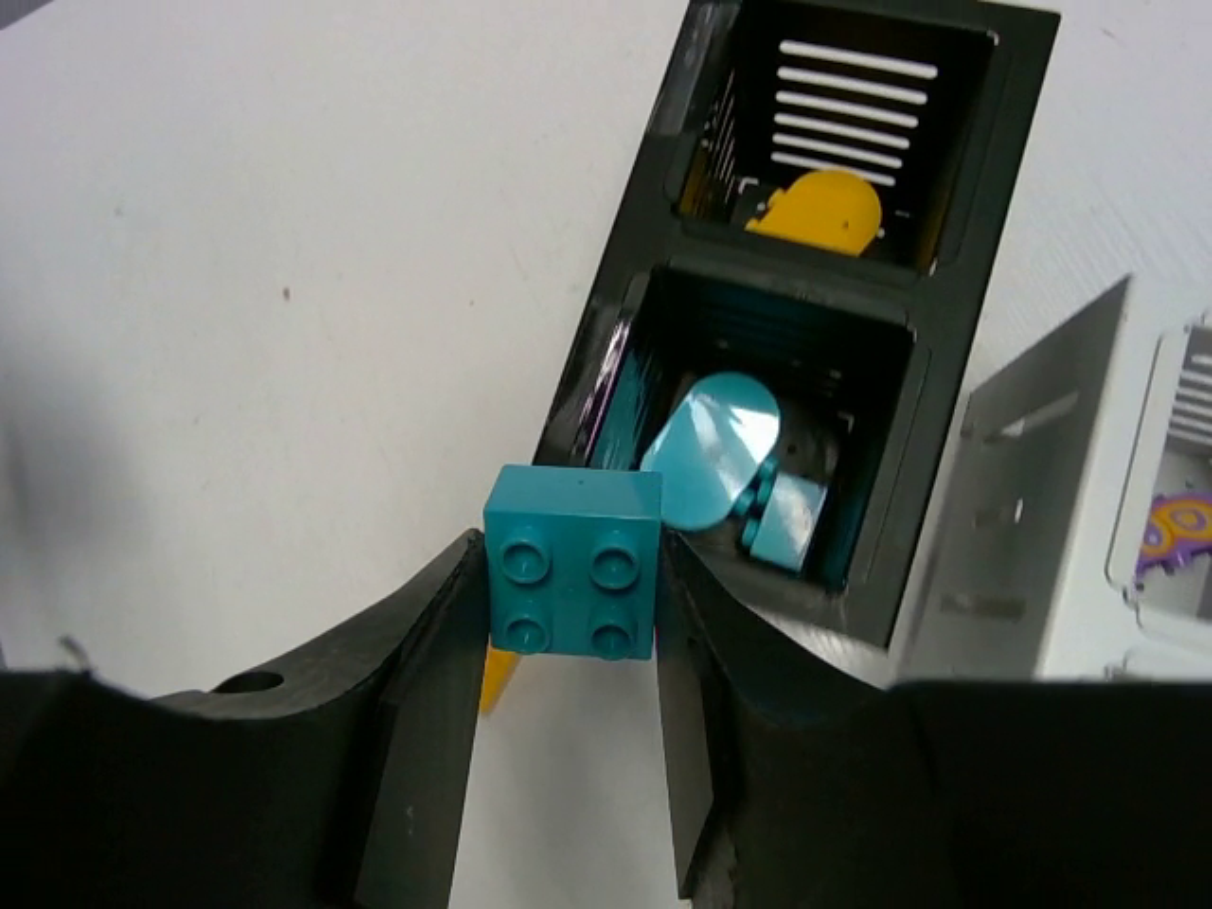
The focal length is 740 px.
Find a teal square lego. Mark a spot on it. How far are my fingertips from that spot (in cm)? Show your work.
Where the fingertips would meet: pixel (575, 548), depth: about 14.9 cm
Teal square lego: pixel (570, 531), depth: about 13.0 cm
Forward = object depth - fingertip depth = 13.0 - 14.9 = -1.9 cm
Right of the fingertips: about 0.0 cm
Down from the fingertips: about -0.5 cm
Distance = sqrt(forward^2 + right^2 + down^2) = sqrt((-1.9)^2 + 0.0^2 + (-0.5)^2) = 2.0 cm
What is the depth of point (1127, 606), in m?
0.182
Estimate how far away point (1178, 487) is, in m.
0.281
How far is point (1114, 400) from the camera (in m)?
0.190
